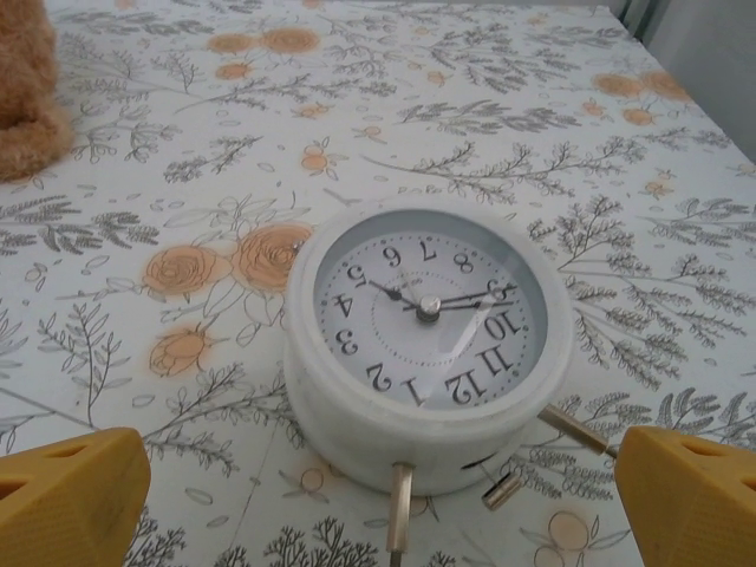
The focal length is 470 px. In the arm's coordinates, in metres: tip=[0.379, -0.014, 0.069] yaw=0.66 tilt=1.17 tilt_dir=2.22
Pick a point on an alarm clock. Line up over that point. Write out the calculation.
Alarm clock: pixel (425, 320)
Spot straight below the gripper: (374, 522)
Error right in the picture ≈ 0.013 m
Error up in the picture ≈ 0.043 m
Picture right, in the arm's axes = (cos(yaw), sin(yaw)) = (cos(0.66), sin(0.66)) = (0.790, 0.613)
Picture up, in the arm's axes = (-sin(yaw), cos(yaw)) = (-0.613, 0.790)
Move = error right × picture right + error up × picture up = 0.013 × (0.790, 0.613) + 0.043 × (-0.613, 0.790) = (-0.016, 0.042) m
Goal = tip + move = (0.379, -0.014) + (-0.016, 0.042) = (0.363, 0.028) m
Length of the move = √((-0.016)² + 0.042²) = 0.045 m
Lined up before the move (within 0.02 m)? 0.045 ≥ 0.02, so no
